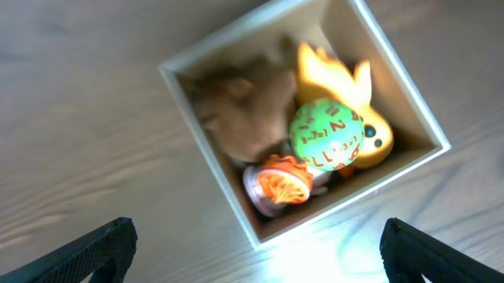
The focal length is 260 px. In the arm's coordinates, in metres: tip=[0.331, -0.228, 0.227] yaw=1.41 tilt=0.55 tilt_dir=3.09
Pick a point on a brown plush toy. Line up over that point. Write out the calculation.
Brown plush toy: pixel (245, 111)
Going straight down, the gripper lands at: (262, 191)
Error right in the picture ≈ -0.018 m
Error up in the picture ≈ 0.077 m
Picture right, in the arm's axes = (cos(yaw), sin(yaw)) = (cos(1.41), sin(1.41)) = (0.160, 0.987)
Picture up, in the arm's axes = (-sin(yaw), cos(yaw)) = (-0.987, 0.160)
Move = error right × picture right + error up × picture up = -0.018 × (0.160, 0.987) + 0.077 × (-0.987, 0.160) = (-0.079, -0.005) m
Target = tip + move = (0.331, -0.228) + (-0.079, -0.005) = (0.252, -0.233) m
Length of the move = √((-0.079)² + (-0.005)²) = 0.079 m
Lined up already (within 0.02 m)? 0.079 ≥ 0.02, so no
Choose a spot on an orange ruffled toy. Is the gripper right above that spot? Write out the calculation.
Orange ruffled toy: pixel (283, 182)
Going straight down, the gripper lands at: (262, 191)
Error right in the picture ≈ 0.019 m
Error up in the picture ≈ 0.009 m
Picture right, in the arm's axes = (cos(yaw), sin(yaw)) = (cos(1.41), sin(1.41)) = (0.160, 0.987)
Picture up, in the arm's axes = (-sin(yaw), cos(yaw)) = (-0.987, 0.160)
Move = error right × picture right + error up × picture up = 0.019 × (0.160, 0.987) + 0.009 × (-0.987, 0.160) = (-0.006, 0.020) m
Target = tip + move = (0.331, -0.228) + (-0.006, 0.020) = (0.325, -0.208) m
Length of the move = √((-0.006)² + 0.020²) = 0.021 m
Lined up (within 0.02 m)? 0.021 ≥ 0.02, so no
